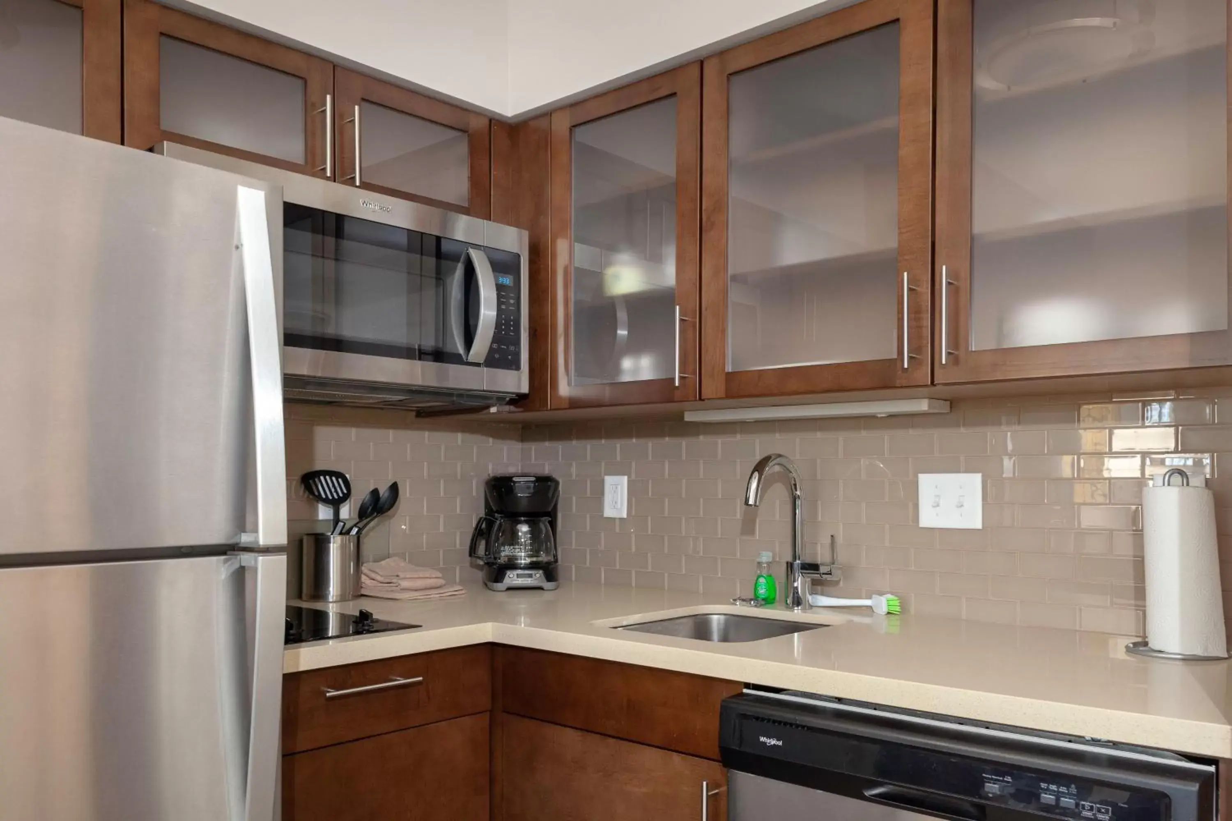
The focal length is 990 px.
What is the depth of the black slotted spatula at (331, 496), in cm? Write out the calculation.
Opposite edges: (303, 473), (342, 533)
True size across the line of sight ~ 18.3 cm
Apparent size = sqrt((342 - 303)**2 + (533 - 473)**2) = 72 px
Distance from the camera = focal length * true size / apparent size = 990 * 18.3 / 72 = 251.6 cm
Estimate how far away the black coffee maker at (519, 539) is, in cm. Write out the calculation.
Opposite edges: (513, 474), (513, 589)
True size across the line of sight ~ 31.1 cm
Apparent size = 589 - 474 = 115 px
Distance from the camera = focal length * true size / apparent size = 990 * 31.1 / 115 = 267.7 cm
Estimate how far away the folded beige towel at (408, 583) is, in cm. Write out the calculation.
Opposite edges: (361, 581), (446, 584)
True size across the line of sight ~ 21.2 cm
Apparent size = sqrt((446 - 361)**2 + (584 - 581)**2) = 85 px
Distance from the camera = focal length * true size / apparent size = 990 * 21.2 / 85 = 246.9 cm
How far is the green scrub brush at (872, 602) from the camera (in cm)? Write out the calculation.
Opposite edges: (809, 604), (900, 604)
True size across the line of sight ~ 20.2 cm
Apparent size = 900 - 809 = 91 px
Distance from the camera = focal length * true size / apparent size = 990 * 20.2 / 91 = 219.8 cm
